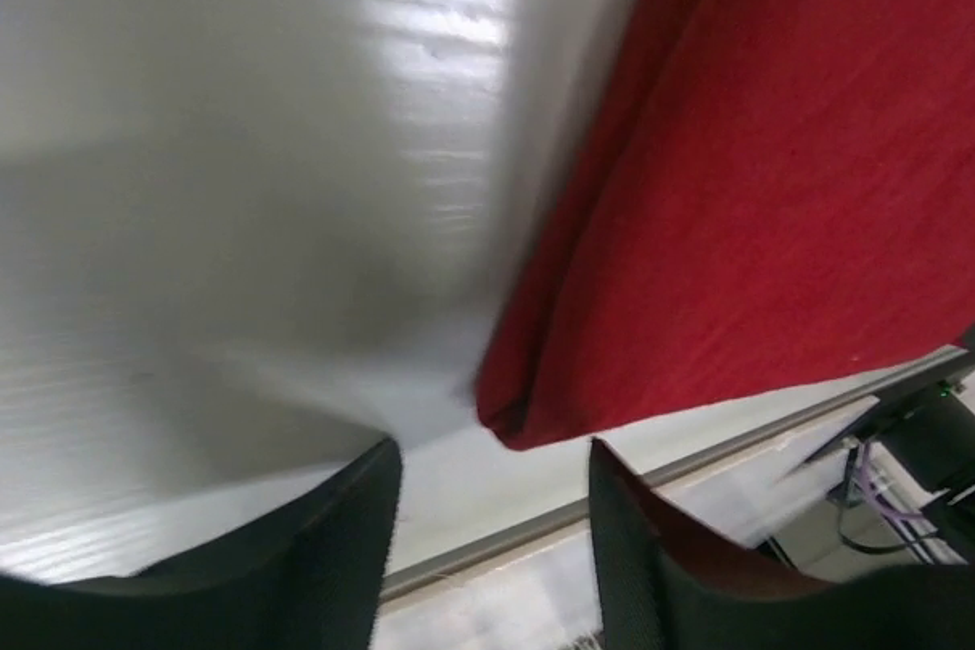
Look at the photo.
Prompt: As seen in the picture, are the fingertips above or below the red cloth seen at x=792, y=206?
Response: below

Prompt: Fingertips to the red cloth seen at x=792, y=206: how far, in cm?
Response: 9cm

